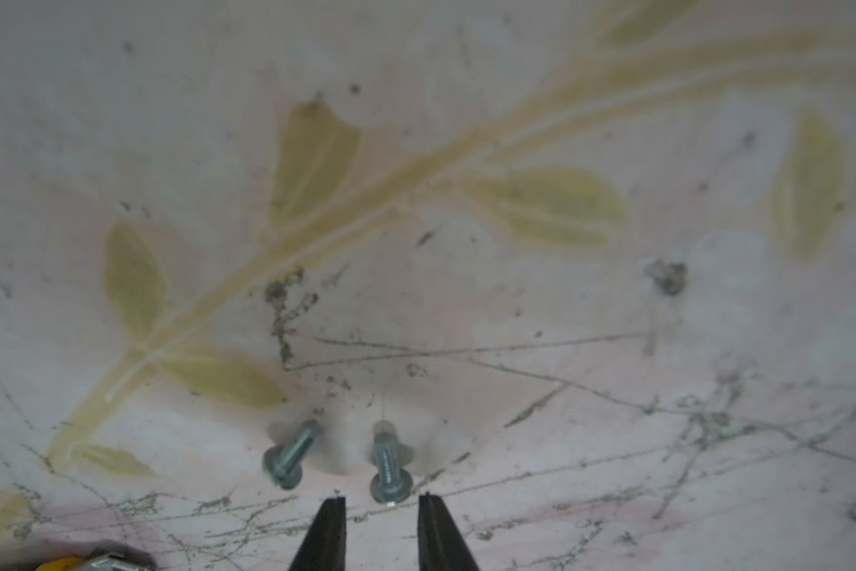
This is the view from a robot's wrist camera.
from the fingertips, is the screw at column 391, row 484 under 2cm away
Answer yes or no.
yes
